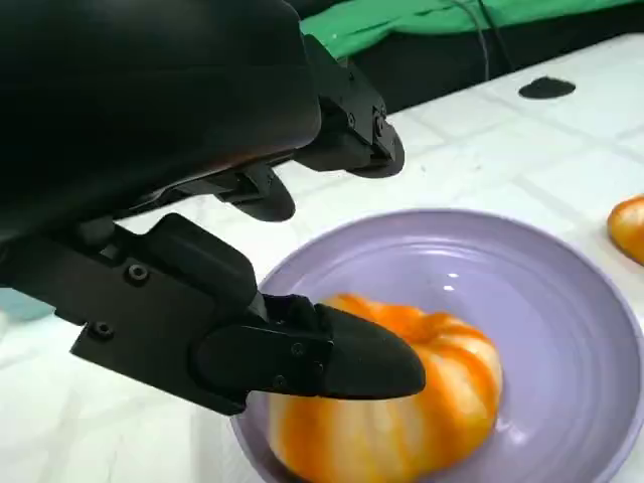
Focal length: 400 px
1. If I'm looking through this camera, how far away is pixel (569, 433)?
~16.2 centimeters.
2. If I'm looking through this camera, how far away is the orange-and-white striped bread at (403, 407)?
~15.0 centimeters.
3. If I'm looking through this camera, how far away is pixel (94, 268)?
~7.7 centimeters.
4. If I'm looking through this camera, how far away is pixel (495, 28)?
~47.6 centimeters.
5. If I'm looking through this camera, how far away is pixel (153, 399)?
~23.5 centimeters.
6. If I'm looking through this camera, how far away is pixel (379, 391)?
~10.9 centimeters.
